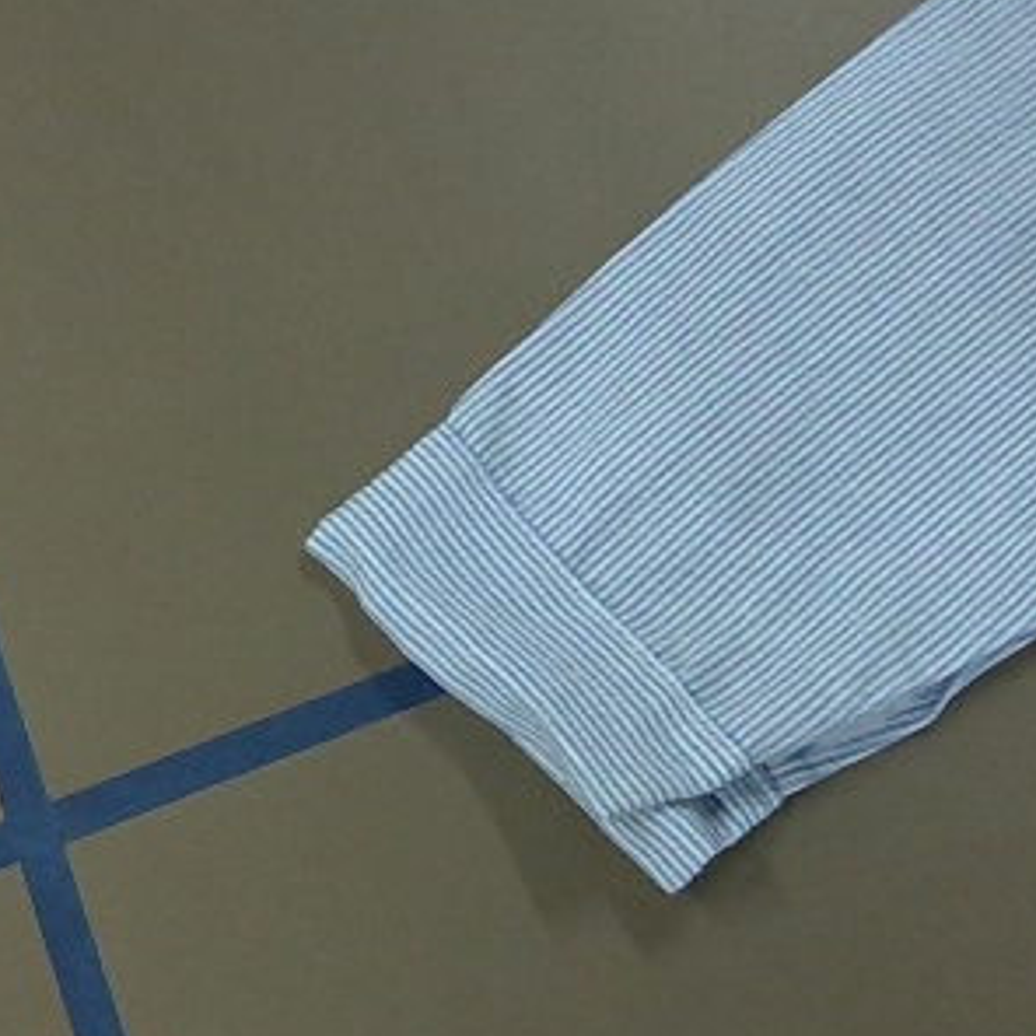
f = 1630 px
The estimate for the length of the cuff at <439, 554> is 4.4 inches.
